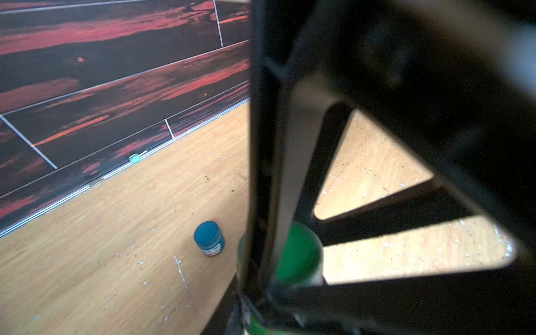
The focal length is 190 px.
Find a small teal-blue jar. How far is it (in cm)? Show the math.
Position in the image: (209, 239)
Edge pixels: (200, 224), (219, 252)
Span in pixels = √((219 − 200)² + (252 − 224)²) = 34 px
Actual span ≈ 4.4 cm
Distance = focal length × actual span ÷ span in pixels = 190 × 4.4 ÷ 34 = 24.6 cm
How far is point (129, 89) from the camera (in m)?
0.393
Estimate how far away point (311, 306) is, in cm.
5.5
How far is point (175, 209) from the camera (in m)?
0.319
